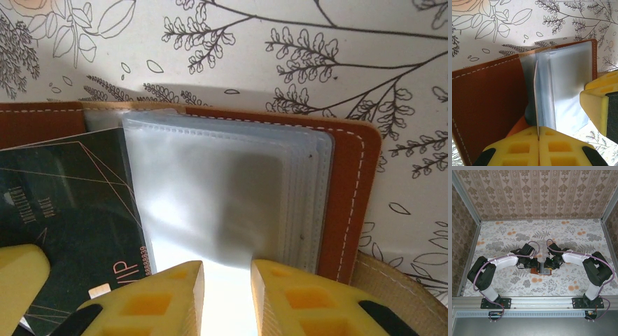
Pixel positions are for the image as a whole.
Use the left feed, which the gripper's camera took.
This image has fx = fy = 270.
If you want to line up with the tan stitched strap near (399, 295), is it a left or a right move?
right
